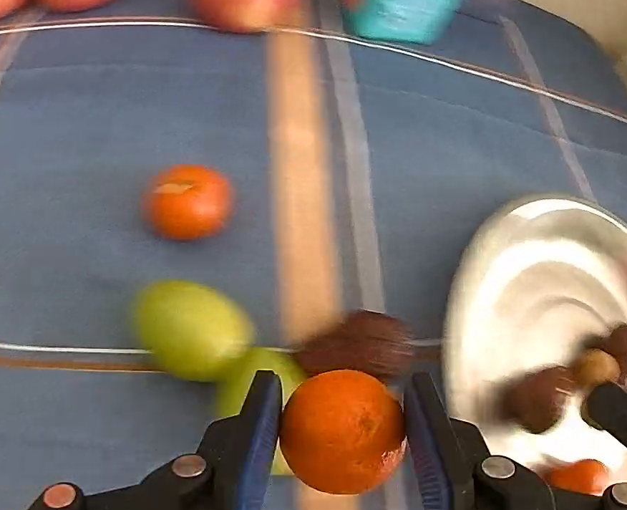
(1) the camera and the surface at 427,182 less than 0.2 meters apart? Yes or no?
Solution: no
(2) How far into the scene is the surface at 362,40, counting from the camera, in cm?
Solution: 31
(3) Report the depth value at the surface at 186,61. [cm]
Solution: 26
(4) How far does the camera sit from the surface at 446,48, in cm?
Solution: 34
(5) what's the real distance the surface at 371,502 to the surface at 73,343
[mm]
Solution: 162
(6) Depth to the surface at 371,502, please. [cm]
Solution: 19
